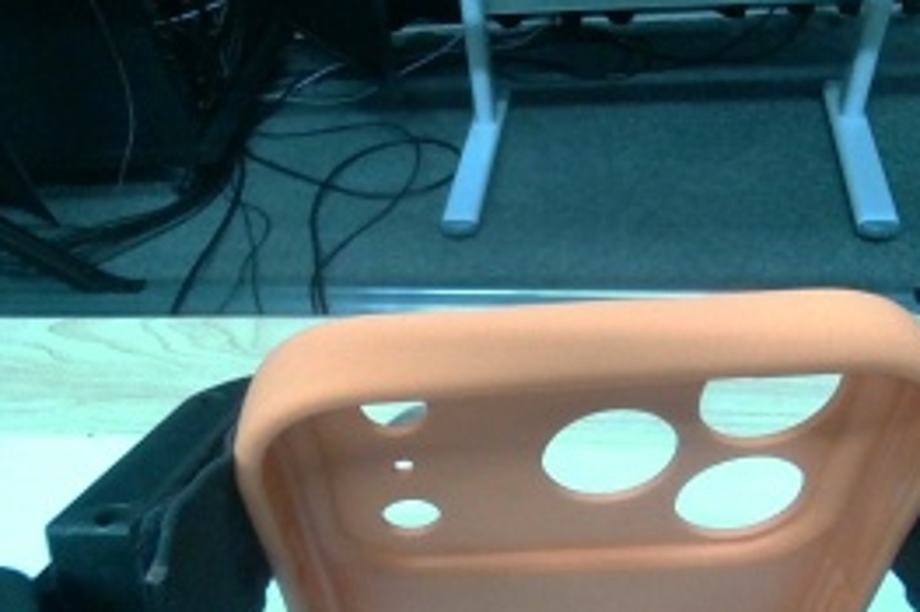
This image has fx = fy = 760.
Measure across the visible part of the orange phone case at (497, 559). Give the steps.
Physical size ≈ 6.8 cm
Edges: (278, 573), (899, 536)
Apparent size = √((899 - 278)² + (573 - 536)²) = 622 px
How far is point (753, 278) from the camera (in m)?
1.312
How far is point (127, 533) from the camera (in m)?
0.063
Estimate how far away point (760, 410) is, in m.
0.329
